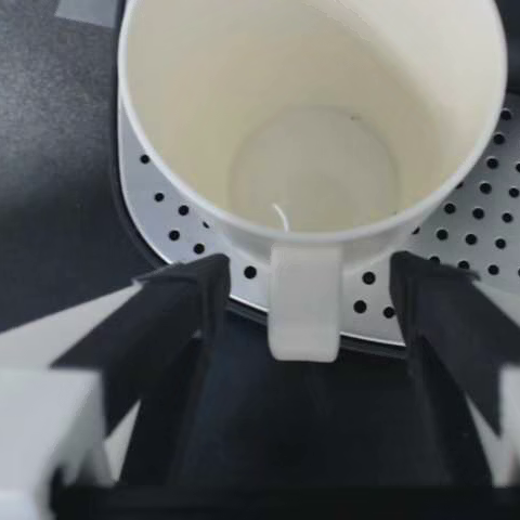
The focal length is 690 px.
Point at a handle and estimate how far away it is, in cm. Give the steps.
Pixel: (303, 303)
Edge pixels: (267, 301), (339, 304)
Size in pixels = √((339 - 267)² + (304 - 301)²) = 72 px
Actual size ≈ 1.5 cm
Depth = focal length · actual size / size in pixels = 690 · 1.5 / 72 = 14.4 cm
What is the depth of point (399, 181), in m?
0.22
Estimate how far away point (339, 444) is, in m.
0.24
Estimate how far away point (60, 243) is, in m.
0.25
